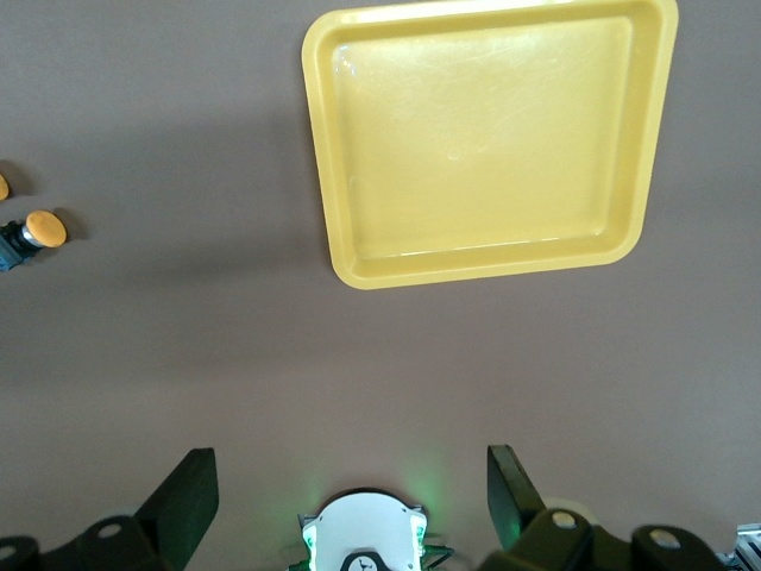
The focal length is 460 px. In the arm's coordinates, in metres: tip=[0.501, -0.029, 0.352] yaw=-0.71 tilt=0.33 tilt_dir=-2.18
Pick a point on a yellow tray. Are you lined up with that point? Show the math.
Yellow tray: at (484, 131)
Going straight down, the gripper lands at: (357, 199)
Error right in the picture ≈ 0.128 m
Error up in the picture ≈ 0.067 m
Picture right, in the arm's axes = (cos(yaw), sin(yaw)) = (cos(-0.71), sin(-0.71)) = (0.758, -0.652)
Picture up, in the arm's axes = (-sin(yaw), cos(yaw)) = (0.652, 0.758)
Move = error right × picture right + error up × picture up = 0.128 × (0.758, -0.652) + 0.067 × (0.652, 0.758) = (0.141, -0.033) m
Goal = tip + move = (0.501, -0.029) + (0.141, -0.033) = (0.642, -0.062) m
Length of the move = √(0.141² + (-0.033)²) = 0.145 m
Lined up (within 0.02 m)? 0.145 ≥ 0.02, so no
